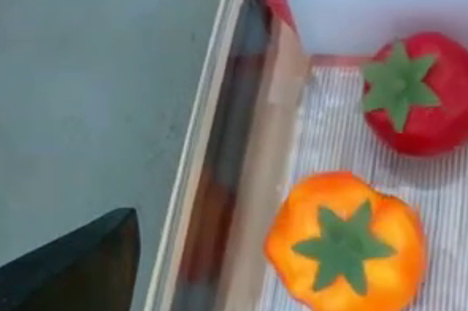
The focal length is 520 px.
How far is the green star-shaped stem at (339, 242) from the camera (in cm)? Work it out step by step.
Physical size ≈ 4.3 cm
Opposite edges: (321, 208), (366, 290)
Apparent size = √((366 - 321)² + (290 - 208)²) = 94 px
Distance from the camera = focal length · physical size / apparent size = 520 · 4.3 / 94 = 23.8 cm
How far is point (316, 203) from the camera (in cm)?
25.3
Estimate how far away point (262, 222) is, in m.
0.33
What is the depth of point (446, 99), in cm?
25.1
